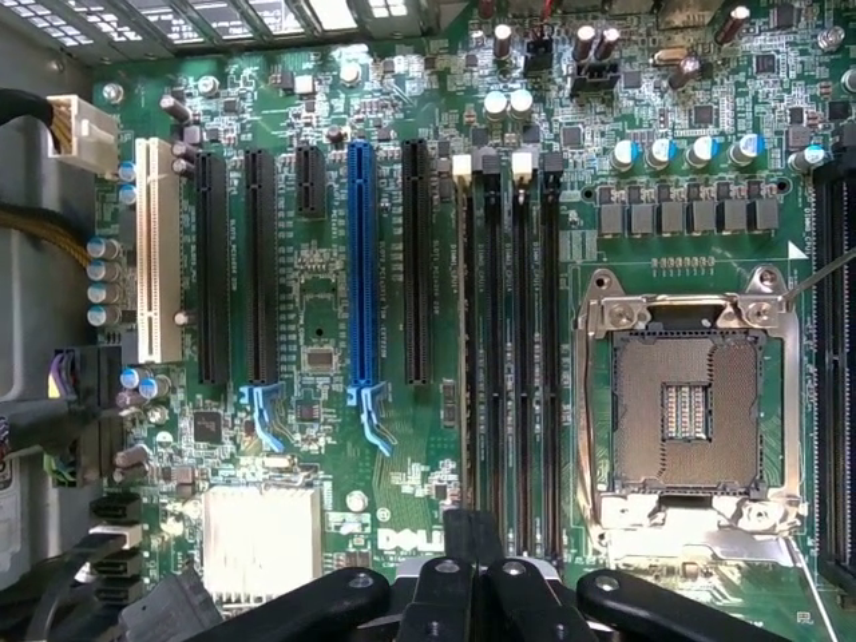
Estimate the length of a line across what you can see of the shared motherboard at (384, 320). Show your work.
Physical size ≈ 27.9 cm
Edges: (91, 320), (841, 320)
Size in the image = 841 − 91 = 750 px
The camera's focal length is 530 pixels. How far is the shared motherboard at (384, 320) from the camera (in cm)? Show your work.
Depth = focal length × physical size ÷ size in the image = 530 × 27.9 ÷ 750 = 19.7 cm
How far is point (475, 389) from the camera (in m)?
0.197
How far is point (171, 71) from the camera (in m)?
0.213
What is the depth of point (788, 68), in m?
0.184
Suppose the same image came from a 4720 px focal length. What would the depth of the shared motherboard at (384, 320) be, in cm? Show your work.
Depth = focal length × physical size ÷ size in the image = 4720 × 27.9 ÷ 750 = 175.6 cm
